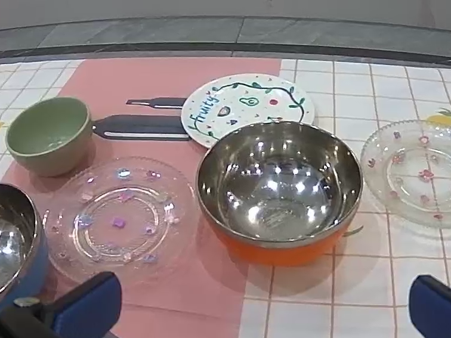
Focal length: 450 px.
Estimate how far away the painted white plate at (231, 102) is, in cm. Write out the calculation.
Real size ≈ 14.5 cm
Edge pixels: (181, 120), (304, 91)
Size in the image = sqrt((304 - 181)^2 + (120 - 91)^2) = 126 px
Distance from the camera = focal length * real size / size in the image = 450 * 14.5 / 126 = 51.8 cm
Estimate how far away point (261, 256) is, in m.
0.316
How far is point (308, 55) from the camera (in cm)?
135.5
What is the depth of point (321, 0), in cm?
147.7
